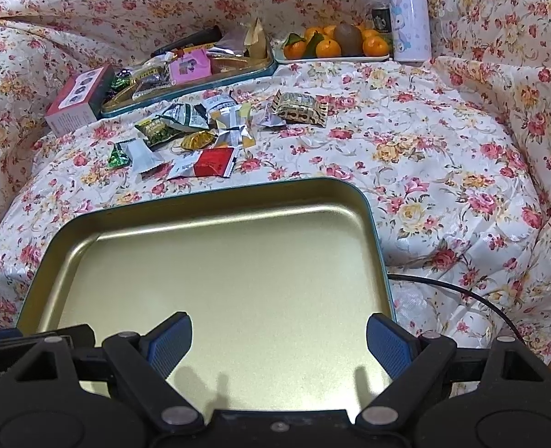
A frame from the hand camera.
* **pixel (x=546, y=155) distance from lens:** 10.5 in
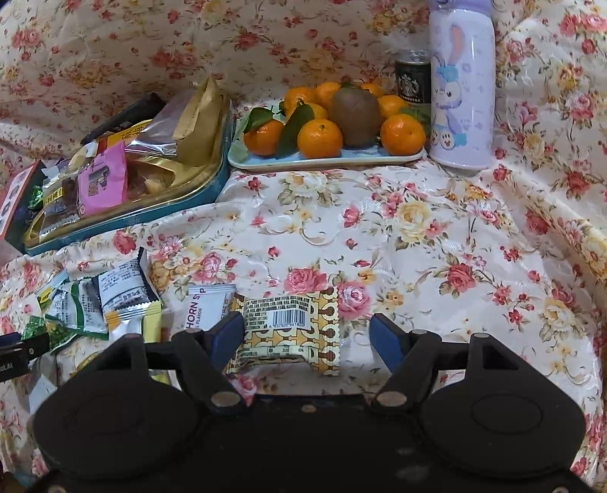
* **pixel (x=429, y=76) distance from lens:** 9.0 in
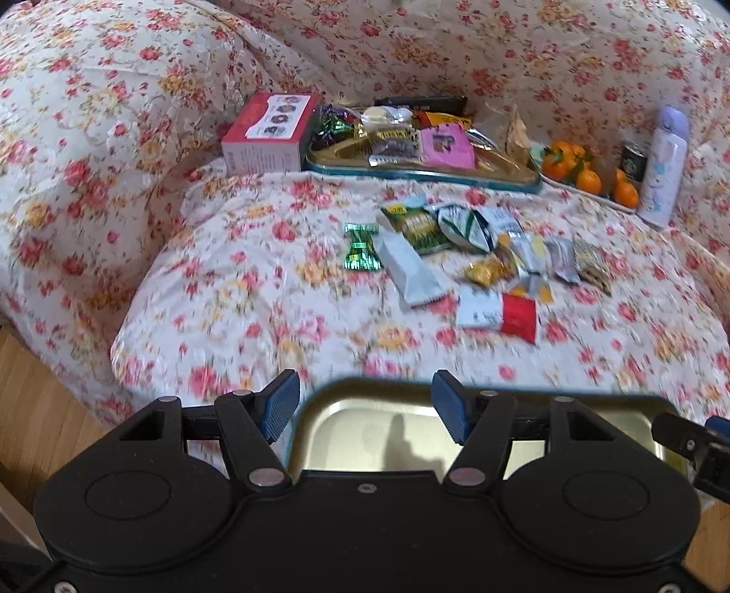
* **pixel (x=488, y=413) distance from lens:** 3.4 in
